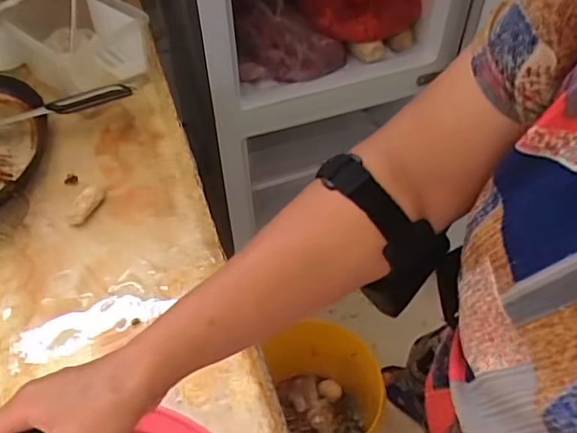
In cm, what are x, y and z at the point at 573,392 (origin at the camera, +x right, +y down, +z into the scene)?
(11.7, 7.2, 24.7)

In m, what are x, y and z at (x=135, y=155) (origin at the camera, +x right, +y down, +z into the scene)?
(-0.229, -0.090, 0.794)

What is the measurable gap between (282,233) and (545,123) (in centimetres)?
16.1

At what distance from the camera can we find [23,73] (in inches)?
37.31

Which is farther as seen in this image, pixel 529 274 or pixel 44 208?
pixel 44 208

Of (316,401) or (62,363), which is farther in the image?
(316,401)

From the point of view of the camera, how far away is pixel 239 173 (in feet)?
3.672

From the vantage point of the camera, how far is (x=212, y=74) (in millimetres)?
972

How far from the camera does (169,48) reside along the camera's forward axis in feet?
4.886

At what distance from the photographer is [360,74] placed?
42.37 inches

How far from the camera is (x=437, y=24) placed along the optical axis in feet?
3.333

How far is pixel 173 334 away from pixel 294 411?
1049 millimetres

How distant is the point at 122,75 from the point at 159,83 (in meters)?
0.075

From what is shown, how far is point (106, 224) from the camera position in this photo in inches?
27.83

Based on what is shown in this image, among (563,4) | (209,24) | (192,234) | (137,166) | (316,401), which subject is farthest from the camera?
(316,401)

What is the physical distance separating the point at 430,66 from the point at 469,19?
117 millimetres

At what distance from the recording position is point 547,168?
0.255 m

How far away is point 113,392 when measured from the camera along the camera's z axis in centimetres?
31.8

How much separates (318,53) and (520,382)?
2.831 feet

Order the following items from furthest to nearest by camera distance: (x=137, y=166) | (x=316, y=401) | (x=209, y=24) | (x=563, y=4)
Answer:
(x=316, y=401) > (x=209, y=24) > (x=137, y=166) > (x=563, y=4)

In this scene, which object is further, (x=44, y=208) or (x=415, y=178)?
(x=44, y=208)

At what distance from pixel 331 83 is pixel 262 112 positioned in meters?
0.148

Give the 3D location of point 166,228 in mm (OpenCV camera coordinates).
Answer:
(-161, 15, 706)
